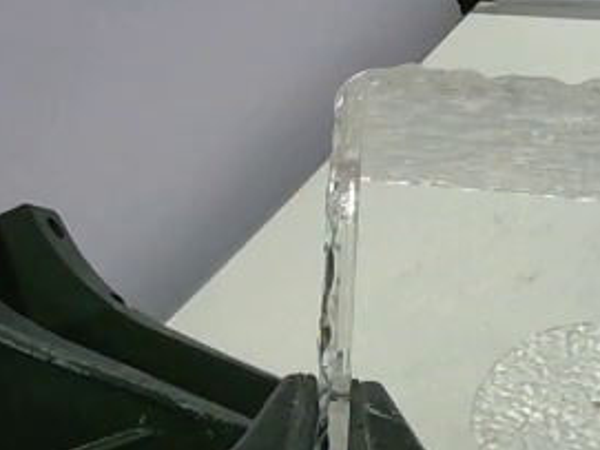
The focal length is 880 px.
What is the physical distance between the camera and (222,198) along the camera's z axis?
852 millimetres

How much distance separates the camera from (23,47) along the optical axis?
716 millimetres

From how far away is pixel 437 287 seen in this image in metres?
0.620

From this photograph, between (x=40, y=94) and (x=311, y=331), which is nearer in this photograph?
(x=311, y=331)

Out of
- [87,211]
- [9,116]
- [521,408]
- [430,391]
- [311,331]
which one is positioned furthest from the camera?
[87,211]

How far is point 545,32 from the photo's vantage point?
811 millimetres

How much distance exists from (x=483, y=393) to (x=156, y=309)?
0.396 metres

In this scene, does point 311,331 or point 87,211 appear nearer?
point 311,331

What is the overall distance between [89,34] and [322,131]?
263 mm

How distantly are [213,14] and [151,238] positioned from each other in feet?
0.692

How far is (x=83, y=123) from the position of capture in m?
0.758

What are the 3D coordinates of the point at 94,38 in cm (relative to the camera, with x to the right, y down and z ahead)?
(-17.0, -15.4, 74.9)

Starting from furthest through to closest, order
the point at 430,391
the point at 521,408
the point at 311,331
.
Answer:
the point at 311,331
the point at 430,391
the point at 521,408

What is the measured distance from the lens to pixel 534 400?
1.652 feet

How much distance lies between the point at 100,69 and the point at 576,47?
1.352 feet

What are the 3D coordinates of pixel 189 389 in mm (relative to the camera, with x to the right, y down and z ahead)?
(-31, 46, 243)

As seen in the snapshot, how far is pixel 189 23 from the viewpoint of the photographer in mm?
796

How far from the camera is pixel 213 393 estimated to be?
242mm

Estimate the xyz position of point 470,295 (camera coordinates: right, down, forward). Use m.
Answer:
(0.118, 0.049, 0.597)

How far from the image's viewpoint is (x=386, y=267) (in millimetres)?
664

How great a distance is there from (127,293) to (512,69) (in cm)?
40.7

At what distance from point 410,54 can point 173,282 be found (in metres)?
0.359
